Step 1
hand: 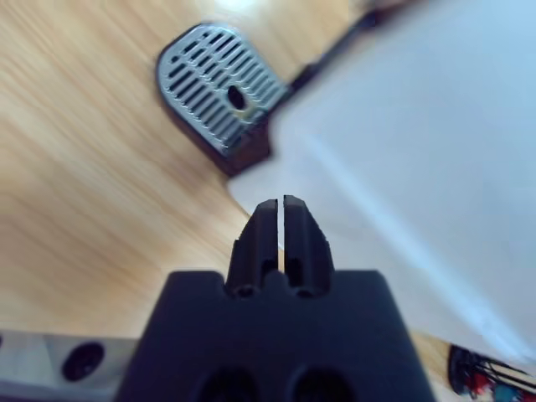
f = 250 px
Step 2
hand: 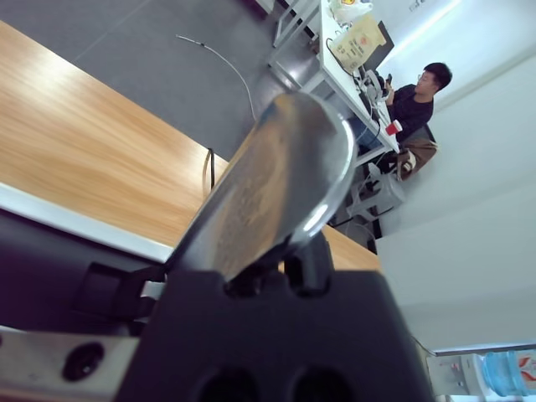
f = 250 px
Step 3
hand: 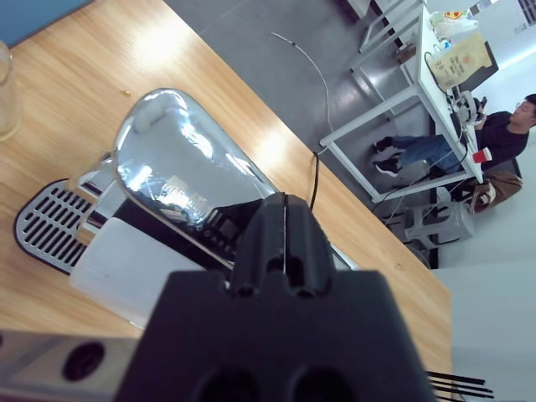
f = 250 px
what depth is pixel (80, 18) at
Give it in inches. 12
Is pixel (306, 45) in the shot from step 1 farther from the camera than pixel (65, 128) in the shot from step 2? No
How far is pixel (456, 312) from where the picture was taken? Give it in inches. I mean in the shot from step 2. 67
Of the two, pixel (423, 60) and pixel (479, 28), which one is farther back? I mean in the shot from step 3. pixel (479, 28)
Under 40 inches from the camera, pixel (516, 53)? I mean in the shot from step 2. No
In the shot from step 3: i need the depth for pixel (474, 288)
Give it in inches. 76
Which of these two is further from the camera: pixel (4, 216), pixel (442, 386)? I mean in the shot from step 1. pixel (442, 386)
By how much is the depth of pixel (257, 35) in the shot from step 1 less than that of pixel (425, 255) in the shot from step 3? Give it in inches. 87
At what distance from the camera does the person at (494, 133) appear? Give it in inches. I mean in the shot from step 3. 76
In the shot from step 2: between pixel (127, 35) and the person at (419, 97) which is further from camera person at (419, 97)
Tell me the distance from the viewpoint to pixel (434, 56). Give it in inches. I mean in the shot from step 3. 58
